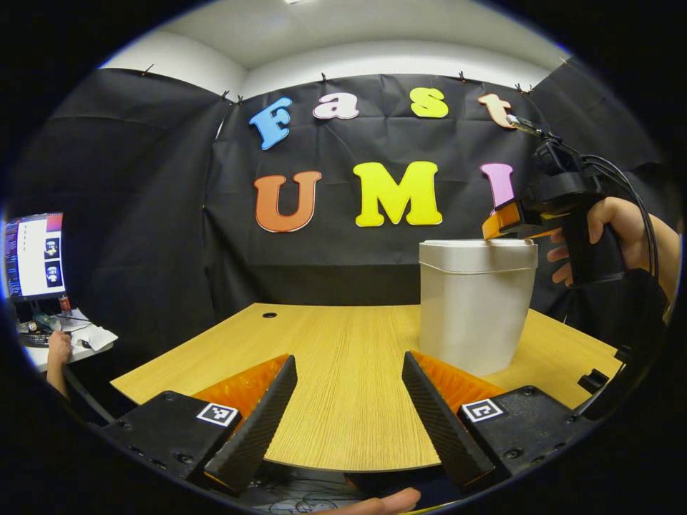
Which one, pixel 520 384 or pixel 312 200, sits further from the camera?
pixel 312 200

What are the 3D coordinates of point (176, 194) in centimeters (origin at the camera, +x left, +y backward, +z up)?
(67.3, -70.6, 29.1)

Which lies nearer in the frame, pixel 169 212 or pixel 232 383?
pixel 232 383

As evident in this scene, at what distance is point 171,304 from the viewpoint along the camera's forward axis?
2.239ft

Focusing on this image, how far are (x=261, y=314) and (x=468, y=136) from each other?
113.1cm

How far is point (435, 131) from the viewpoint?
2.528 ft

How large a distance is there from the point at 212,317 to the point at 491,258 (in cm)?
103.9

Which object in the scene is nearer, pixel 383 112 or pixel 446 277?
pixel 446 277

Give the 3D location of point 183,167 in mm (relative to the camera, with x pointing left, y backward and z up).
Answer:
(676, -717, 435)

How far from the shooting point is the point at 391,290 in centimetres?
79.0

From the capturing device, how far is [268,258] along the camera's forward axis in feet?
2.85

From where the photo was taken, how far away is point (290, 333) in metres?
0.56

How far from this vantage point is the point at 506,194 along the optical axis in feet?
2.27

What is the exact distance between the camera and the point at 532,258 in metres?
0.27

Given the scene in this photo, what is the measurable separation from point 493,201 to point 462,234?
21.0 centimetres

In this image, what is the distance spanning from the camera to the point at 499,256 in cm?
27.0

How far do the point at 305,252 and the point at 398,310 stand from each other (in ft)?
1.35
